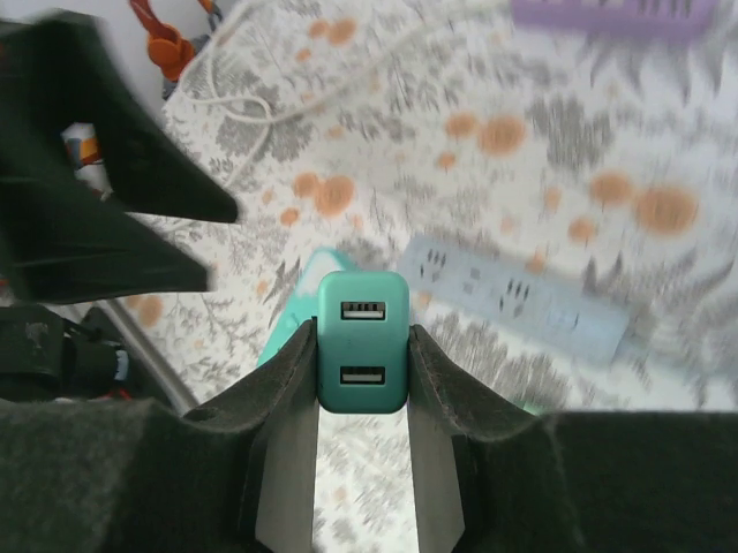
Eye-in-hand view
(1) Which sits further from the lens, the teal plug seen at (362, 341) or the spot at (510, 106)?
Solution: The spot at (510, 106).
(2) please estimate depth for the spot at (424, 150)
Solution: 43.9cm.
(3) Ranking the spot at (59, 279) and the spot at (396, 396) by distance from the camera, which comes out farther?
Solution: The spot at (59, 279).
